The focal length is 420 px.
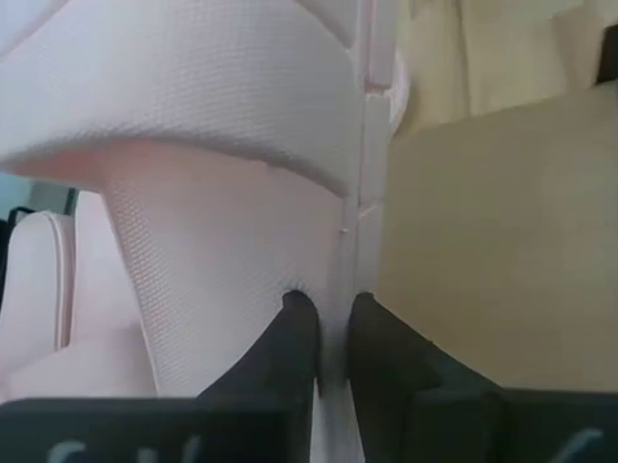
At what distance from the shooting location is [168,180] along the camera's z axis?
0.117 meters

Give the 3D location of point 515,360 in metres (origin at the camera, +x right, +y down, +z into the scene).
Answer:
(0.077, 0.048, 0.158)

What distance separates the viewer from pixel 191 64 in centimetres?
8.9

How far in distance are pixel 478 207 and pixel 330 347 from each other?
112mm

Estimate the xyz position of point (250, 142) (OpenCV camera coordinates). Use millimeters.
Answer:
(-13, -20, 92)

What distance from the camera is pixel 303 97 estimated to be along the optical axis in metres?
0.092

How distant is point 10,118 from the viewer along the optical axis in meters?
0.100

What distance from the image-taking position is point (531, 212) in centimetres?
17.3

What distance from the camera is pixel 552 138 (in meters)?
0.177

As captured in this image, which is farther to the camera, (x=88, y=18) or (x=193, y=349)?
(x=193, y=349)

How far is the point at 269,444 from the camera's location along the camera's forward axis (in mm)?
35

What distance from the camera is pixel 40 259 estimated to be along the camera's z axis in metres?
0.250

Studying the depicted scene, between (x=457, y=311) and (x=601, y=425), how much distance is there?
144 millimetres

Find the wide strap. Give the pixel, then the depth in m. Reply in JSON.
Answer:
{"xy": [180, 95], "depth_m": 0.090}

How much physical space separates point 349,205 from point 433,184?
0.108m

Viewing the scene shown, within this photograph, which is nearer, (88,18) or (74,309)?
(88,18)

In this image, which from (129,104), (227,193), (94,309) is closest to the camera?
(129,104)

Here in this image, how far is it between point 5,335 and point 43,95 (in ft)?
0.808
